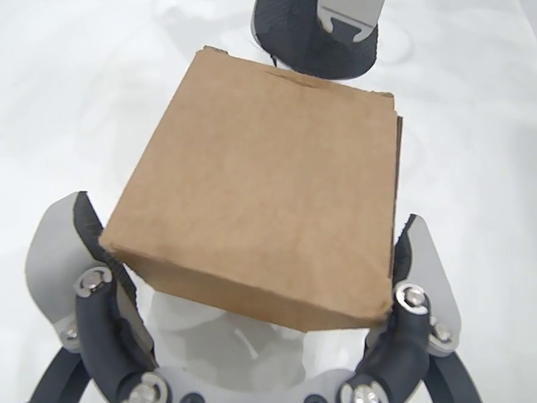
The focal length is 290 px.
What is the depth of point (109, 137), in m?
0.18
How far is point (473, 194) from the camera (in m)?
0.20
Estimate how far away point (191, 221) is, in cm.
8.1
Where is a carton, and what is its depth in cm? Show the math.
Position in the image: (269, 192)
Endpoints: (140, 159), (394, 225)
Size in pixels = sqrt((394 - 140)**2 + (225 - 159)**2) = 262 px
True size ~ 8.1 cm
Distance = focal length * true size / size in pixels = 290 * 8.1 / 262 = 9.0 cm
